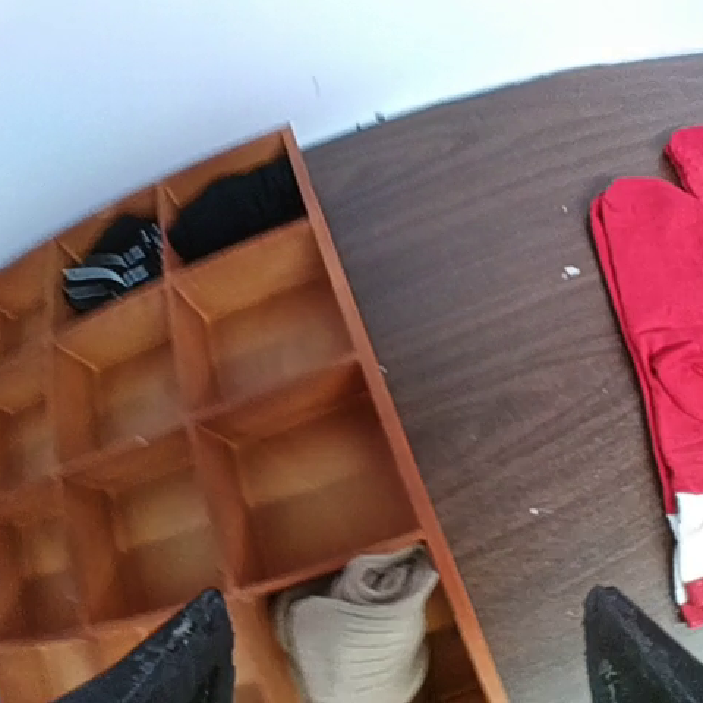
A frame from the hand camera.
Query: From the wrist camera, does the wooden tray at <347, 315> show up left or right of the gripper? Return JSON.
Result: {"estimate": "left"}
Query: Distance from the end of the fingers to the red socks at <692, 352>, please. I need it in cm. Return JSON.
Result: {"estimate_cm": 22.2}
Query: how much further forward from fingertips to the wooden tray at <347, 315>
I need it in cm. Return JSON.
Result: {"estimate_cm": 15.1}
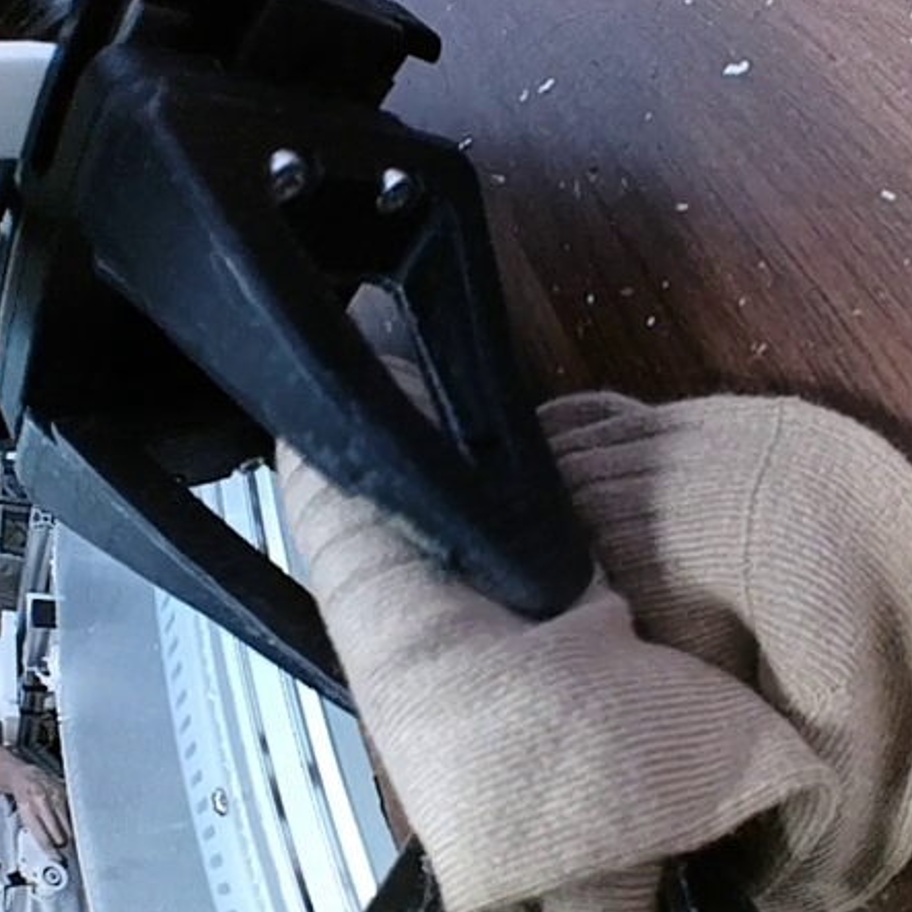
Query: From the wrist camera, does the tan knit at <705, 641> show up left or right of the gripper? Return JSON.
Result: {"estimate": "right"}
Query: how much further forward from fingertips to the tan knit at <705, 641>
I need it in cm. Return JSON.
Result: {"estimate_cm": 0.5}
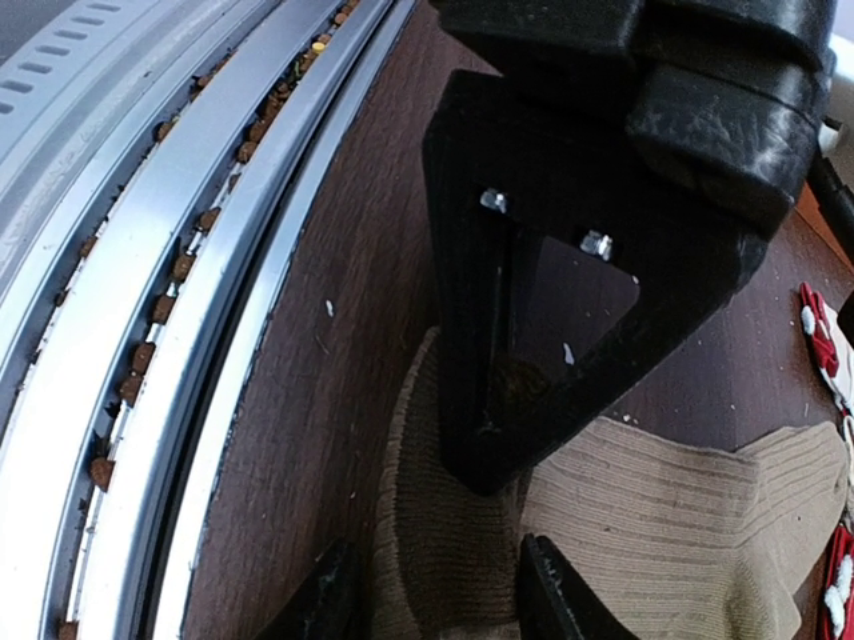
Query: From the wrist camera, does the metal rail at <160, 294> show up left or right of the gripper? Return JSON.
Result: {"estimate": "left"}
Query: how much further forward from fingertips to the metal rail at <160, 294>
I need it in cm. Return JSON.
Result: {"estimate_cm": 3.6}
